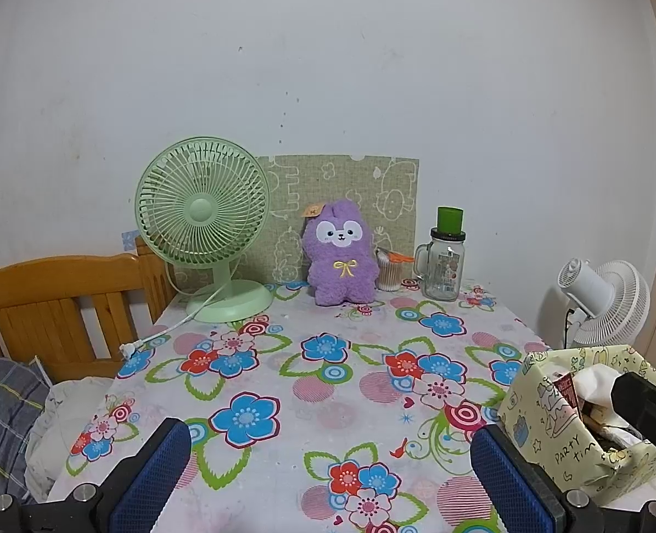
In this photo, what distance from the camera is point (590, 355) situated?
0.981 feet

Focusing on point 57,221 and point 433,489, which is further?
point 57,221

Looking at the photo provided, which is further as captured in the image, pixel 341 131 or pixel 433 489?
pixel 341 131

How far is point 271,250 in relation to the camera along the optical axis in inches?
29.55

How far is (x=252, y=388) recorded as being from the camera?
1.332 feet

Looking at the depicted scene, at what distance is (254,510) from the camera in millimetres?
233

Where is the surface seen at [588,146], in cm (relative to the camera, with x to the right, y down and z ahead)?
(75.4, -39.8, 73.5)

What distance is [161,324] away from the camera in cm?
57.7

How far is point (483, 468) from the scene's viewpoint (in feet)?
0.289

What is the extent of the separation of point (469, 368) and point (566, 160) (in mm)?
721

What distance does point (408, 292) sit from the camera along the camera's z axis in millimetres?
704

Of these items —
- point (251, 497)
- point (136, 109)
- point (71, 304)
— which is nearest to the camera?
point (251, 497)

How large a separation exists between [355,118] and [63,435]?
32.49 inches

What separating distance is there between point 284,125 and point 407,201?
31.8 cm

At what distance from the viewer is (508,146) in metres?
0.726

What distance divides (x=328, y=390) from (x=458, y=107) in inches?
26.81

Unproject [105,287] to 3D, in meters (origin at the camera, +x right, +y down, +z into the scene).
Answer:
(-0.533, 0.028, 0.684)

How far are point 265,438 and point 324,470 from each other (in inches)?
3.03

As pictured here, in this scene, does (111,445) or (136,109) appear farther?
(136,109)

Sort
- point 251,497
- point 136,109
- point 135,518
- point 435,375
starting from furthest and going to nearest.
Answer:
point 136,109, point 435,375, point 251,497, point 135,518

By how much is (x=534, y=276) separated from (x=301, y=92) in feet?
2.531

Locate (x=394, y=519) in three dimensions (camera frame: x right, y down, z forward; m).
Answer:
(0.059, 0.213, 0.225)

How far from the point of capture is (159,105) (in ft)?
2.031
